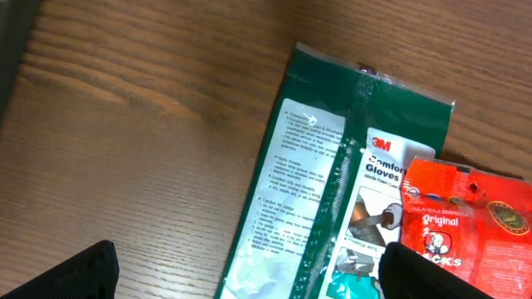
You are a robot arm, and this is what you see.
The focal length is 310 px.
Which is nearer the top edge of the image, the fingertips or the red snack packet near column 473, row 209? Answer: The red snack packet near column 473, row 209.
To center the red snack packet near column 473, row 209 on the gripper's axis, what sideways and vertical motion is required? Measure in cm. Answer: Right: 16.9cm, down: 6.8cm.
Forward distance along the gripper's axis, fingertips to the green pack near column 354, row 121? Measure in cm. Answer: About 15.9cm.
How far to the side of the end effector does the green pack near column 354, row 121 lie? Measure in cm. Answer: Right: 8.7cm.
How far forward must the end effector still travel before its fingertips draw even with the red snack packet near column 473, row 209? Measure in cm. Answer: About 11.4cm.
